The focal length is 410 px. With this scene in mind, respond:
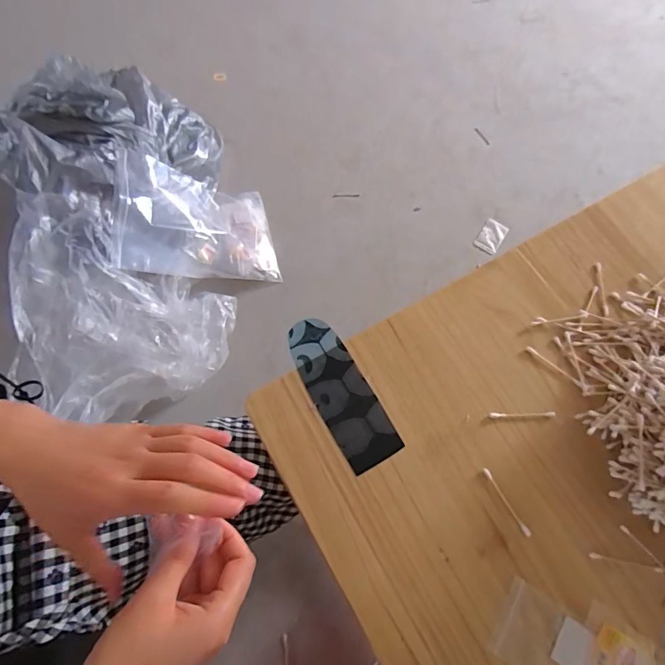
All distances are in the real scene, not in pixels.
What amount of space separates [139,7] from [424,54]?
3.169 feet

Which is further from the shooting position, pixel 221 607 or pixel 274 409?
pixel 274 409

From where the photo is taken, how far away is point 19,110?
839 millimetres

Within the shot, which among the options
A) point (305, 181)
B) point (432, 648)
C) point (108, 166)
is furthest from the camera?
point (305, 181)

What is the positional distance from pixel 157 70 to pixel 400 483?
143.1 cm

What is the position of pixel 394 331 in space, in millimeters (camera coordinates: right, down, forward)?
(71, -1, 469)

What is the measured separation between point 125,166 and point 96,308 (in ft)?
1.037

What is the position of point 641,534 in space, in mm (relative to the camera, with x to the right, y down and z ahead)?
(303, 199, 404)

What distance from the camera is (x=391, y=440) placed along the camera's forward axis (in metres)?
0.425

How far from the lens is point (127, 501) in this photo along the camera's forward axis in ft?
0.820

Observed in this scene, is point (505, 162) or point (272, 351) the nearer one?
point (272, 351)

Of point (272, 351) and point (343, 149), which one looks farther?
point (343, 149)

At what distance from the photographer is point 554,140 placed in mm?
1237

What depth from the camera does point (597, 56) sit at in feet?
4.332

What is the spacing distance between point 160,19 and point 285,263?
1023 mm

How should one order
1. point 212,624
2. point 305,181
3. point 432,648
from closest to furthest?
point 212,624
point 432,648
point 305,181

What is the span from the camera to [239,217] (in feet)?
3.419

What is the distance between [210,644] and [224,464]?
0.104 meters

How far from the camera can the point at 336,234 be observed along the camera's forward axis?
42.80 inches

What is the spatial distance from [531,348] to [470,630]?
28.7 centimetres

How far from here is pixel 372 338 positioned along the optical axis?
1.525 ft

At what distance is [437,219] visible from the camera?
1.101m

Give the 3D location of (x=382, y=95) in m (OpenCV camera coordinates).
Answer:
(0.147, -0.700, 1.212)
